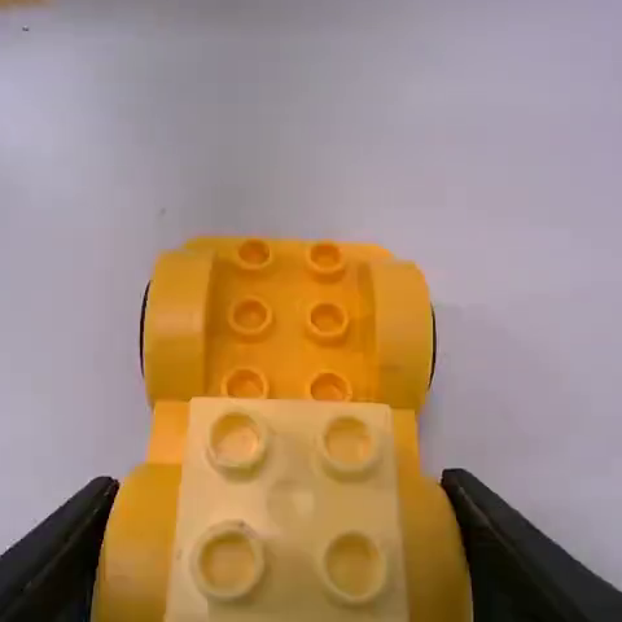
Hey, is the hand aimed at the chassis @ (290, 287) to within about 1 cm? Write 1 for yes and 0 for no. 0
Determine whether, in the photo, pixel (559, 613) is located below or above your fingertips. below
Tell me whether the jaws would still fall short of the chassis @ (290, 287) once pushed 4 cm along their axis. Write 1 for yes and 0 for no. 0
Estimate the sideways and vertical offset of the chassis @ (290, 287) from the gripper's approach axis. right: 0.1 cm, up: 3.4 cm
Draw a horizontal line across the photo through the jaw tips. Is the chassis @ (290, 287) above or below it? above
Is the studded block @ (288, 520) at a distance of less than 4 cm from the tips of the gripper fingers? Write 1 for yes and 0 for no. 1
